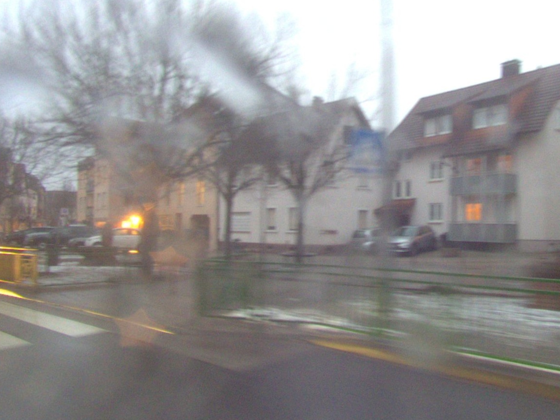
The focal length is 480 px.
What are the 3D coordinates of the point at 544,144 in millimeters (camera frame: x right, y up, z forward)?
(14885, 3593, 25617)

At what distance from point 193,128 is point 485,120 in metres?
20.3

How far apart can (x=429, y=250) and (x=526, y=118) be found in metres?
9.23

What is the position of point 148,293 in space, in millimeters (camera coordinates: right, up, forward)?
(-2879, -1828, 11268)

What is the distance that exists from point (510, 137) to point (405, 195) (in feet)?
28.3

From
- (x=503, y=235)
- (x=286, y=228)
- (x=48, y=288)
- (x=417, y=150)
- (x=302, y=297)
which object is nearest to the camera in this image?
(x=417, y=150)

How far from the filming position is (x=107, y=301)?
33.5 feet

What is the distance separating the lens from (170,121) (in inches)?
552

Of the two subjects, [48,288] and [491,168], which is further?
[491,168]

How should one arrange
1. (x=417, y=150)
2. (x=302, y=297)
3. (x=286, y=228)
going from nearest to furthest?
(x=417, y=150), (x=302, y=297), (x=286, y=228)

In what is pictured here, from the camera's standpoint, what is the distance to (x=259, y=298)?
9963 millimetres

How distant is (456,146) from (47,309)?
24.5m

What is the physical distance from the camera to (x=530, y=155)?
25.7 metres

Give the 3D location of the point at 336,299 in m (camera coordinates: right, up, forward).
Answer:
(1.17, -1.75, 9.59)

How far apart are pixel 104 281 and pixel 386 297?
7873 mm

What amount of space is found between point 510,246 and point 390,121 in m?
21.5

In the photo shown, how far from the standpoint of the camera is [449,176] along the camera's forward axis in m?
30.0

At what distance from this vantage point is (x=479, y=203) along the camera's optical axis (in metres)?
28.0

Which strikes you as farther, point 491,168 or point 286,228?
point 286,228

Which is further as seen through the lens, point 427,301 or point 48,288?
point 48,288

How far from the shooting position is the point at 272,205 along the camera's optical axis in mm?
32396

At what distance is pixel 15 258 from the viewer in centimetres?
1388

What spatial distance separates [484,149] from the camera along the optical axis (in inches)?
1026
